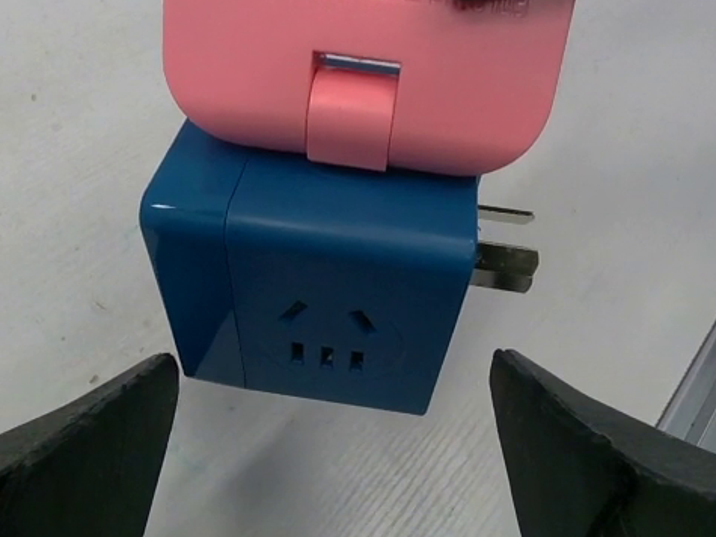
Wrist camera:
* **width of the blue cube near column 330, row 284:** 5.6cm
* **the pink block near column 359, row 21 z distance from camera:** 9.0cm
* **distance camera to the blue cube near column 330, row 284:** 10.2cm
